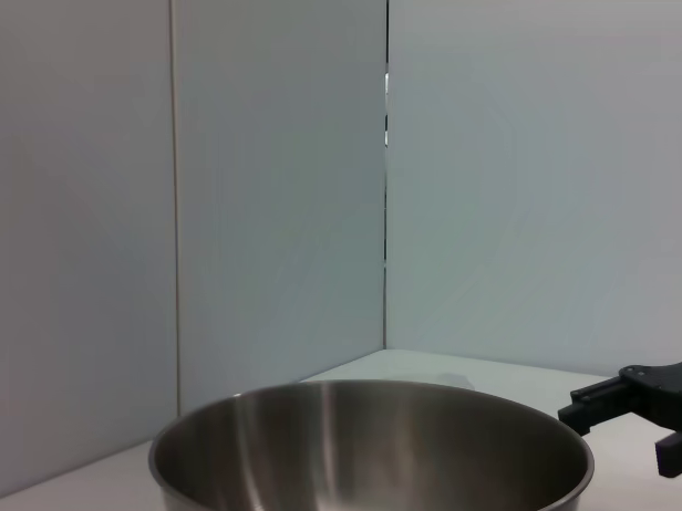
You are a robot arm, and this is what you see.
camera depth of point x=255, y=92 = 69 centimeters
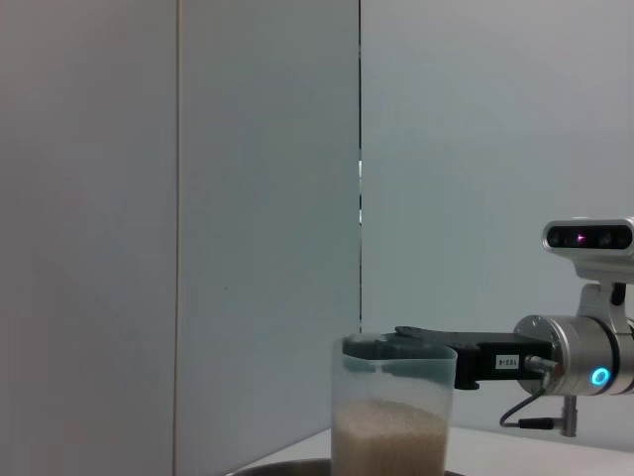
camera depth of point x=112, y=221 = 55 centimeters
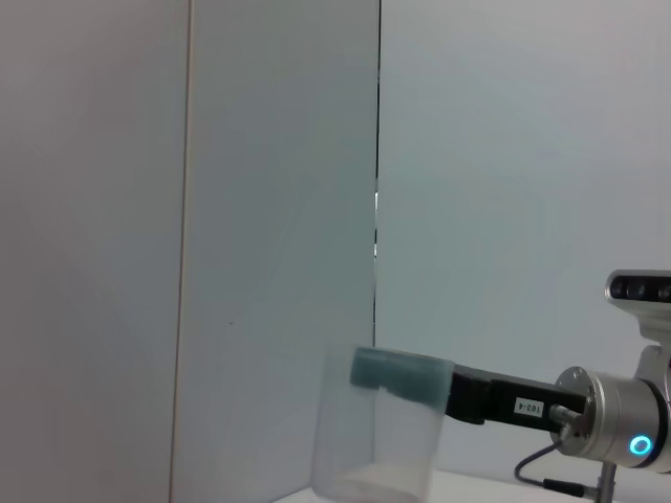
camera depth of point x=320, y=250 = 84 centimeters
